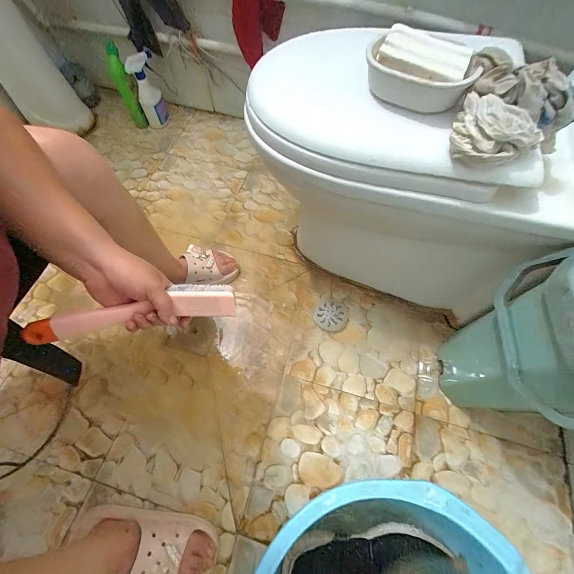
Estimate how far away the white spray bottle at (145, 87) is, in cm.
88.8
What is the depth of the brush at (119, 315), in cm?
32.1
